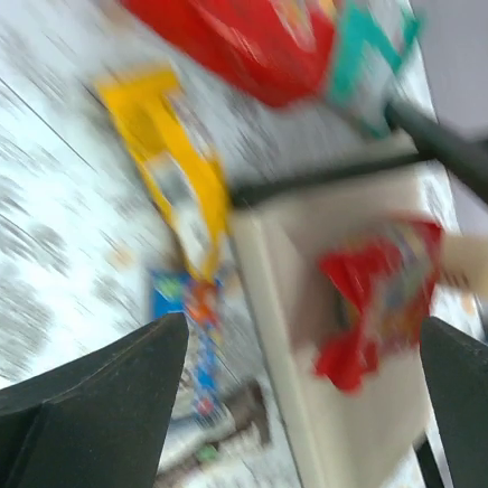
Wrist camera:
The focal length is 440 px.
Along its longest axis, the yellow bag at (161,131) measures 125 mm.
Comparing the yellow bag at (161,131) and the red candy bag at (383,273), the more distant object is the red candy bag.
